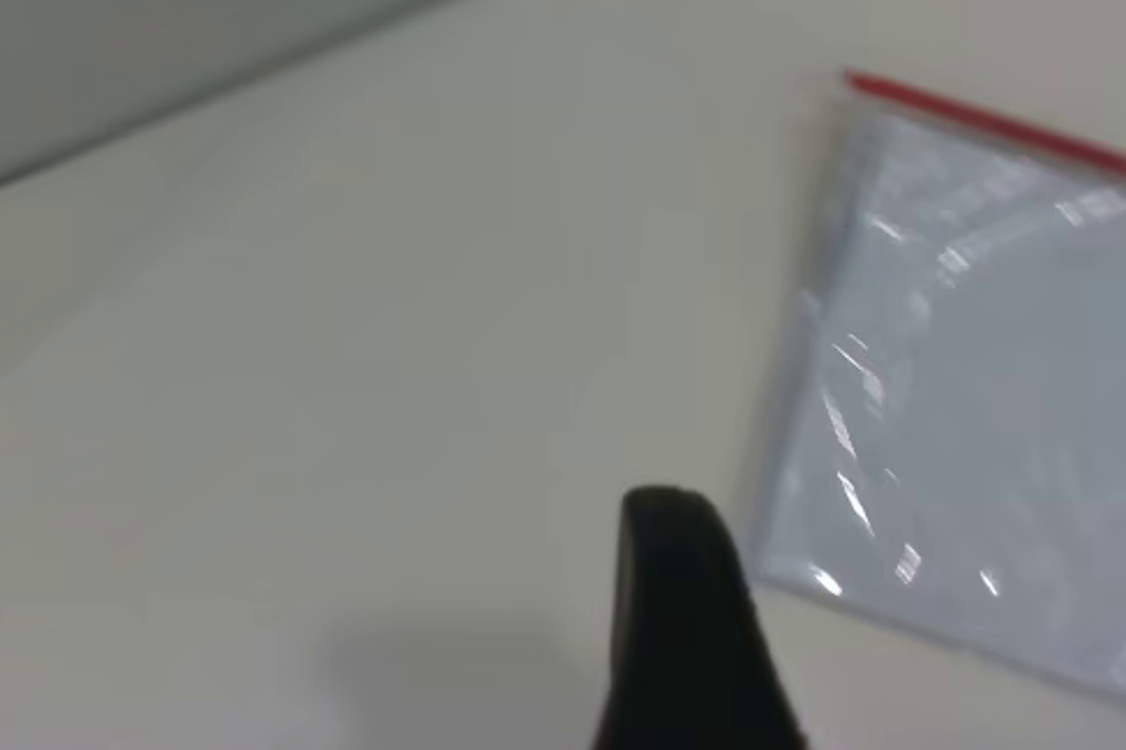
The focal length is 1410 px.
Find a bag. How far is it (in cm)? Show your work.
Position in the image: (979, 384)
Edges: (928, 636), (1057, 134)
Size in the image = √((1057 - 928)² + (636 - 134)²) = 518 px
Actual size ≈ 23.3 cm
Depth = focal length · actual size / size in the image = 1410 · 23.3 / 518 = 63.4 cm
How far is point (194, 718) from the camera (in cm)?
60.7
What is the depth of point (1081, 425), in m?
0.611
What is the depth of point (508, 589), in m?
0.611
